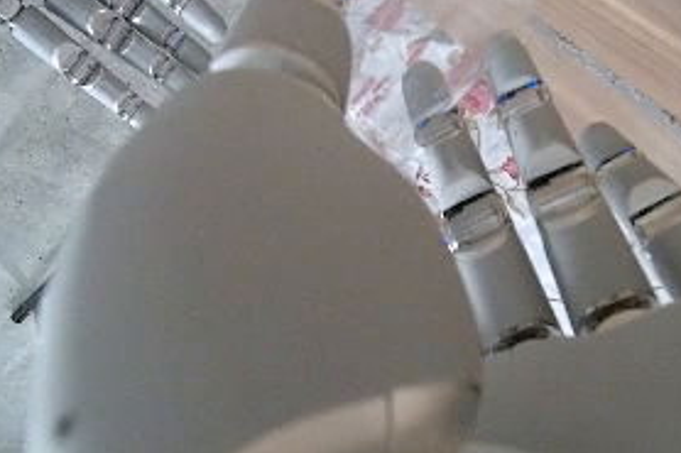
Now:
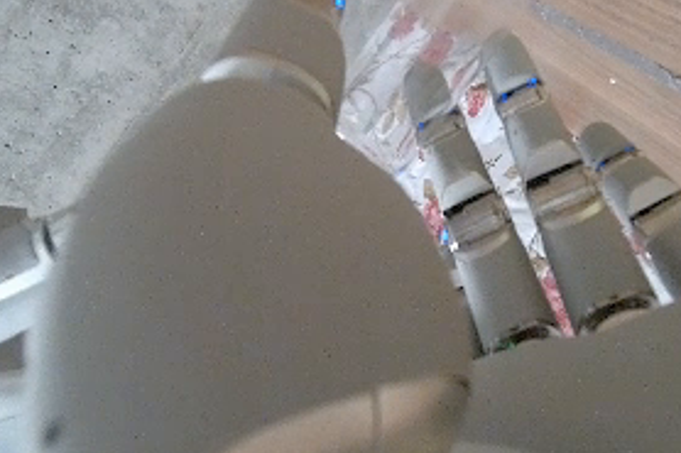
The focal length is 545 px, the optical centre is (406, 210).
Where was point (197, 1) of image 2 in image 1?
out of view
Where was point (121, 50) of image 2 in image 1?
out of view
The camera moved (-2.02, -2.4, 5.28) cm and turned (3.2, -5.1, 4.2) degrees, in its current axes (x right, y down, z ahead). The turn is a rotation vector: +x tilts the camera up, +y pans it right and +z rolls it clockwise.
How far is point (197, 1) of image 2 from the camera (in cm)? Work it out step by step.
In image 1: out of view, so can't triangulate
Estimated depth ≈ 76.9 cm
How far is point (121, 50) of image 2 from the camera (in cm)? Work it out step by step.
In image 1: out of view, so can't triangulate
Estimated depth ≈ 74.7 cm
